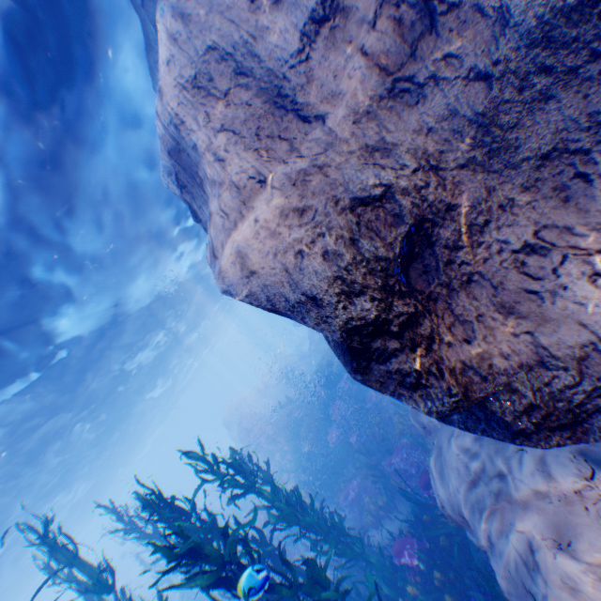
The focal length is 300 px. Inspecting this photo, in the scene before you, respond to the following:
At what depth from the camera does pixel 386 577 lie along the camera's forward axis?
23.0 feet

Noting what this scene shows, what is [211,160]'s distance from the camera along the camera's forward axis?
380cm

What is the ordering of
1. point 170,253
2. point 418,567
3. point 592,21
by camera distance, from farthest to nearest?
1. point 170,253
2. point 418,567
3. point 592,21

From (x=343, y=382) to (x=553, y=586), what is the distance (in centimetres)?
1362

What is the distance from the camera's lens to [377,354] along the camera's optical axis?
8.66 ft

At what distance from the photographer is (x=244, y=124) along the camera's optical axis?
12.2ft

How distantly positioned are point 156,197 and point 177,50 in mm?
7837

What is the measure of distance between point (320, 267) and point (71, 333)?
1270cm

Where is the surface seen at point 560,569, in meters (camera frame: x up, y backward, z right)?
(-2.49, -2.78, 2.40)

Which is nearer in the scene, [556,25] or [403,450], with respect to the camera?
[556,25]

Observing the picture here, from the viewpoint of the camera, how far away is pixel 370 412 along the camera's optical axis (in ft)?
46.3

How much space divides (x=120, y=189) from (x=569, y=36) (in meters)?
10.4

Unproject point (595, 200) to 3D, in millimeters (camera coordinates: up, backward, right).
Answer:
(925, -2779, 2732)

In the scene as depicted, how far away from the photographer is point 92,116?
23.1 feet

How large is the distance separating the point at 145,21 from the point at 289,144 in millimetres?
5897

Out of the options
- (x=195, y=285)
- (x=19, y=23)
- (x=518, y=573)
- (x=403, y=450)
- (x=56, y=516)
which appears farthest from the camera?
(x=56, y=516)

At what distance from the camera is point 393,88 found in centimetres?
318

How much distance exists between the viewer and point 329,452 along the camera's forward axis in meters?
15.4

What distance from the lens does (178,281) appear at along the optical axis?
60.4 feet

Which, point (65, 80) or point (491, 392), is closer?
point (491, 392)

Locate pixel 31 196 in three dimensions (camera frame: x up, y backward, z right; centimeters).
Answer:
(237, -686, -614)

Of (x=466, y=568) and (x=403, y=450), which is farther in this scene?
(x=403, y=450)

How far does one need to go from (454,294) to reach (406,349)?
0.83 meters
